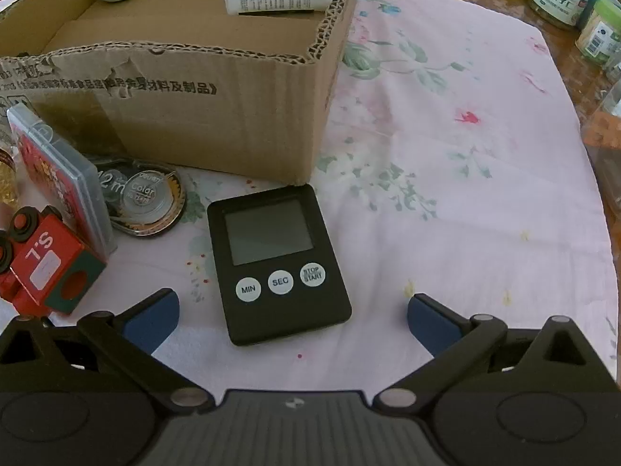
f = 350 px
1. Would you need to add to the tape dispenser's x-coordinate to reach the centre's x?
yes
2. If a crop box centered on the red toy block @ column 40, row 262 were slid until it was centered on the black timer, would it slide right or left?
right
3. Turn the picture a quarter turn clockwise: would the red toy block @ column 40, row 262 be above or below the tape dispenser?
above
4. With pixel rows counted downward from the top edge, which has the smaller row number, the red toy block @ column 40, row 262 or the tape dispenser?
the tape dispenser
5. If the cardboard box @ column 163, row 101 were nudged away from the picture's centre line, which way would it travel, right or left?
left
